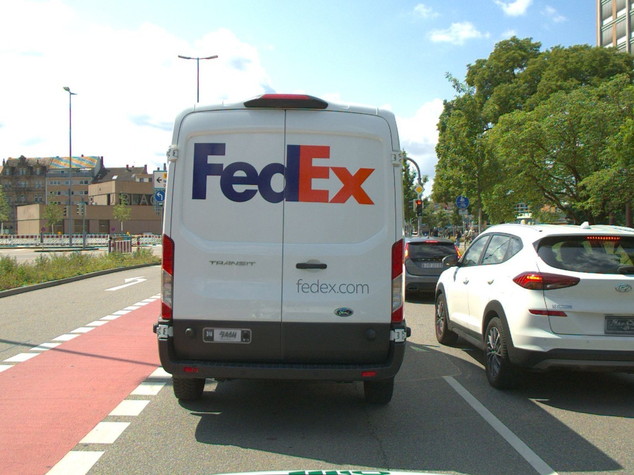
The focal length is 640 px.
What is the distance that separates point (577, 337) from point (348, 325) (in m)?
2.37

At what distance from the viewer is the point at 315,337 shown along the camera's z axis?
4785mm

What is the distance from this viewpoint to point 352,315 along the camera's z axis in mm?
4869

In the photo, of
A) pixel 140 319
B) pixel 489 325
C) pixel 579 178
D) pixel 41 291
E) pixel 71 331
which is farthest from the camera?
pixel 579 178

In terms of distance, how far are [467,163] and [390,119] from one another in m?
15.7

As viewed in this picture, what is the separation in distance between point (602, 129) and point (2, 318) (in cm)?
2666

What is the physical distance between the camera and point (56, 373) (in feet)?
22.4

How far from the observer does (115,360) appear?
758cm

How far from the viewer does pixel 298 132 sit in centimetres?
499

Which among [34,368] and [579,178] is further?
[579,178]

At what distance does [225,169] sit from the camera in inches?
195

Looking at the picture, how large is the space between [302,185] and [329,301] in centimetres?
87

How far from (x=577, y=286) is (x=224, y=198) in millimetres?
3318

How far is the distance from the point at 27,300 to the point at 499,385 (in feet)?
35.1

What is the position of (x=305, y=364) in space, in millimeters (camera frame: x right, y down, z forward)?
(-87, 927, 4894)

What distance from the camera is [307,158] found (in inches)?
197

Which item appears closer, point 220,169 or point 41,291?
point 220,169

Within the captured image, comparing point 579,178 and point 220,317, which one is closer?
point 220,317

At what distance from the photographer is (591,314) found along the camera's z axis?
5.91 metres

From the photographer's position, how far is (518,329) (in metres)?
6.16

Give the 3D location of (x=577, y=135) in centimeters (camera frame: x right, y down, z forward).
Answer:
(1207, -453, 2986)

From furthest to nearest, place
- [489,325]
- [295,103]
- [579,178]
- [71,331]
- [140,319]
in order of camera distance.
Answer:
[579,178] → [140,319] → [71,331] → [489,325] → [295,103]

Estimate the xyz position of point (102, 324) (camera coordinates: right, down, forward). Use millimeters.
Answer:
(-3529, 1361, 10468)
